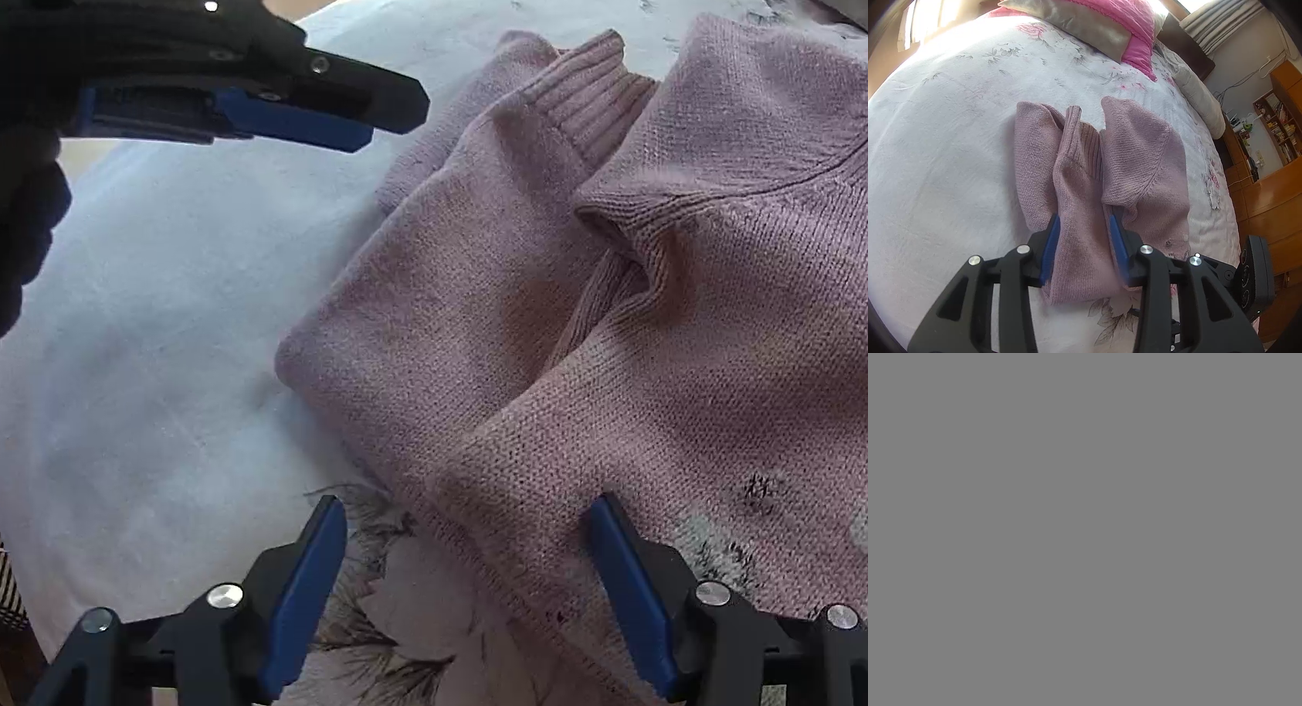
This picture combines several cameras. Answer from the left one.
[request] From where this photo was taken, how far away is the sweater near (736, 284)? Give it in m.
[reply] 0.119
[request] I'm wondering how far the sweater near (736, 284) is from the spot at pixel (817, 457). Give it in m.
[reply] 0.056
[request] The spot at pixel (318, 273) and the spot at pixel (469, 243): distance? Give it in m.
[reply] 0.077
